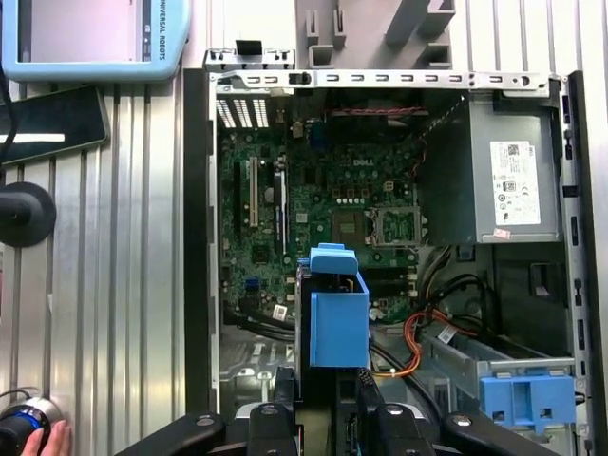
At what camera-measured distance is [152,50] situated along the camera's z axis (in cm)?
46.3

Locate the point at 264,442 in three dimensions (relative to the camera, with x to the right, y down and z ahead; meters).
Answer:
(-0.010, 0.050, 0.090)

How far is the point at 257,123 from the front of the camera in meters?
0.45

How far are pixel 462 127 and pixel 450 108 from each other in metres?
0.03

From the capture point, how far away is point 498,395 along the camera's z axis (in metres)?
0.32

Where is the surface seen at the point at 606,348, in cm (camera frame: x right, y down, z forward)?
(26.6, 10.2, 32.6)

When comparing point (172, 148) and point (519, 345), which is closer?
point (519, 345)

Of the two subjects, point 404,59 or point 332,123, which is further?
point 404,59

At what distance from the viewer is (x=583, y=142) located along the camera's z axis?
0.33 metres

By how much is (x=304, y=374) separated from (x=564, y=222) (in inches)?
12.46

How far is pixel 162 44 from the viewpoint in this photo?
46.3cm

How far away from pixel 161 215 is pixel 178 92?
16.4 cm

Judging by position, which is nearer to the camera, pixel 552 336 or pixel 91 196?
pixel 552 336

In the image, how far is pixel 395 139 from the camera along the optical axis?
1.364 ft

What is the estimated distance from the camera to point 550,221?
0.34m

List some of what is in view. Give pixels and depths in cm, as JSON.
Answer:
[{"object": "bare blue plastic bracket", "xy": [524, 399], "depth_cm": 32.5}]

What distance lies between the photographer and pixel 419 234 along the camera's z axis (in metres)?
0.45

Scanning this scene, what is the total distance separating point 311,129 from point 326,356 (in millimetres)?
373
